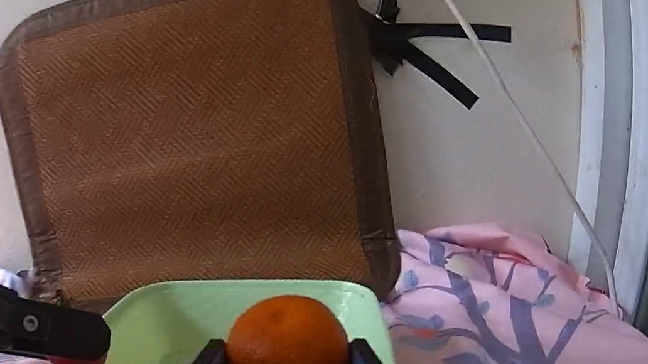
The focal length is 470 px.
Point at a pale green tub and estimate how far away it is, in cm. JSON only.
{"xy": [164, 322], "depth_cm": 32.8}
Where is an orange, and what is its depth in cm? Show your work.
Pixel: (287, 347)
Edges: (226, 352), (348, 352)
Size in pixels = 348 - 226 = 122 px
Physical size ~ 3.5 cm
Depth = focal length * physical size / size in pixels = 470 * 3.5 / 122 = 13.5 cm
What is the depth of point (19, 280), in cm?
44.6
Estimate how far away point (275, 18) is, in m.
0.402
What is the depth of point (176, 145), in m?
0.435
